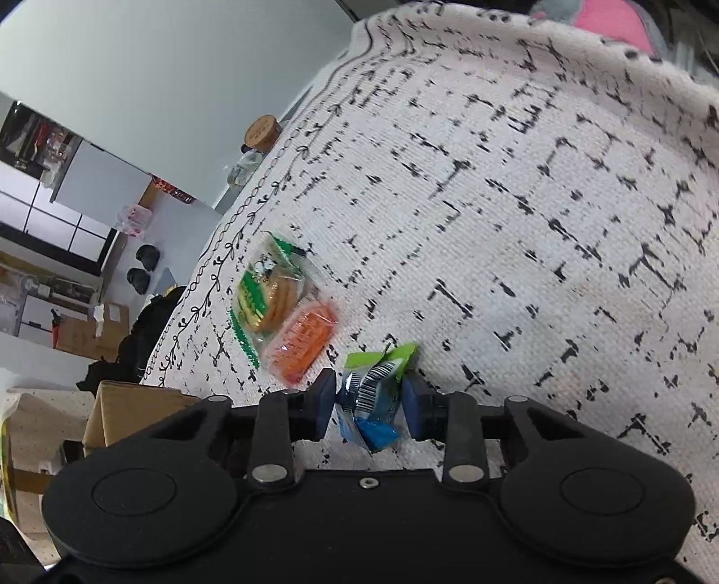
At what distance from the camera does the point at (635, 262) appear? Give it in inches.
4.3 inches
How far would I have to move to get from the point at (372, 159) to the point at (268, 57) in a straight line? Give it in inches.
42.8 inches
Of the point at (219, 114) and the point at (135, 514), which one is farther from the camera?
the point at (219, 114)
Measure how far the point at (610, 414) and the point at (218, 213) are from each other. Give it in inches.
56.1 inches
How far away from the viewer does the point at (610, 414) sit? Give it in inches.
4.0 inches
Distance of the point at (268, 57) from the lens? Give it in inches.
36.2 inches
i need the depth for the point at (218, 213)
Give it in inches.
49.9 inches
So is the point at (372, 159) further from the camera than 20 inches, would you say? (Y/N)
N
